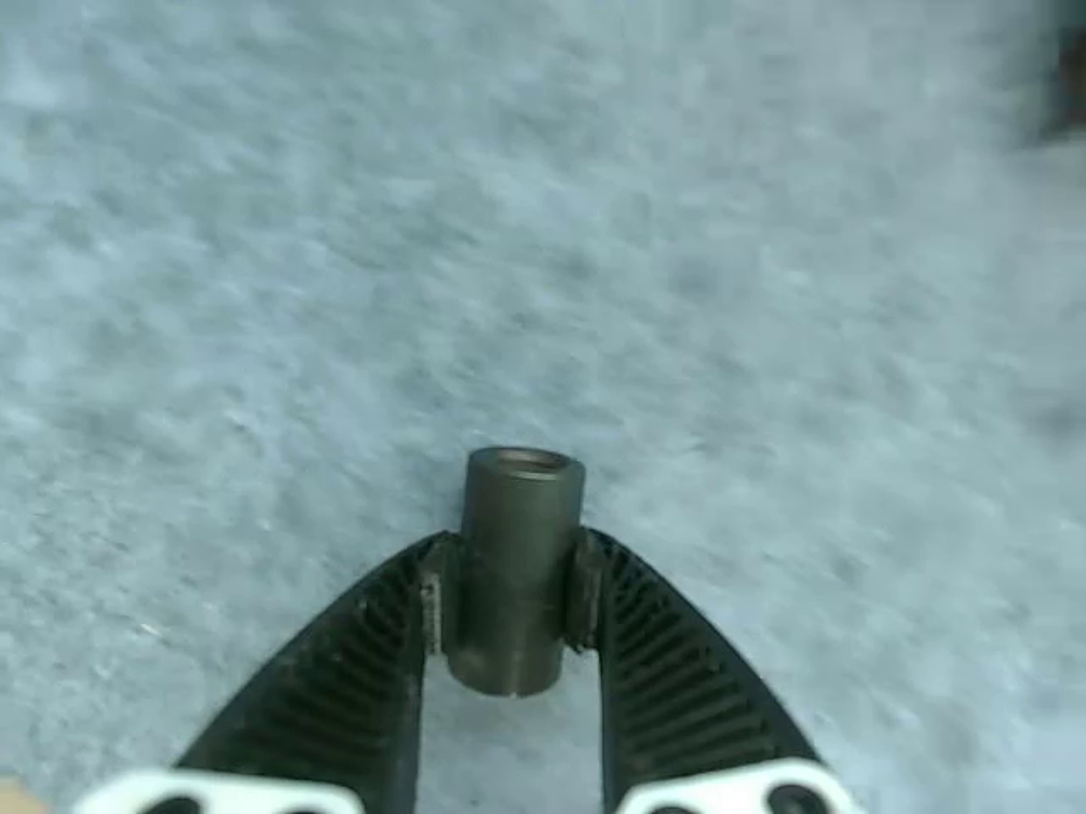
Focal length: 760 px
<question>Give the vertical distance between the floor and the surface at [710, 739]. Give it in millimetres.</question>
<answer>51 millimeters.</answer>
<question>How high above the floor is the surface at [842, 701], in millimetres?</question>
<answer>0 millimeters.</answer>
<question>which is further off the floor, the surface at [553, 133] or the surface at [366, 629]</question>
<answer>The surface at [366, 629].</answer>
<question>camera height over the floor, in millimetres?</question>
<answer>123 millimeters.</answer>
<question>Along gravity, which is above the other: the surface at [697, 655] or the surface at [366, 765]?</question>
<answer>The surface at [366, 765].</answer>
